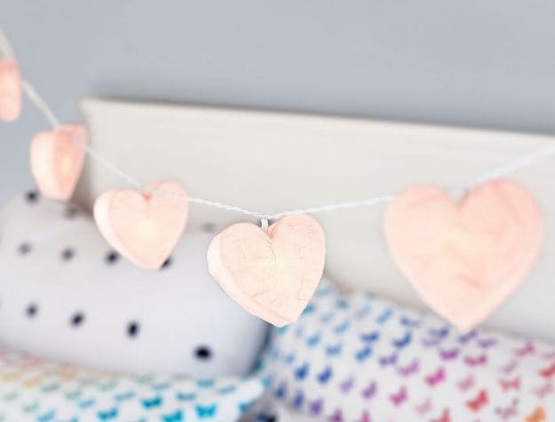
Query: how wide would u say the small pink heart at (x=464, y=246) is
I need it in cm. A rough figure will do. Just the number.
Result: 7
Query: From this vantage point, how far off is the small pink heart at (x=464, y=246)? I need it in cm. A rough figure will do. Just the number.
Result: 57
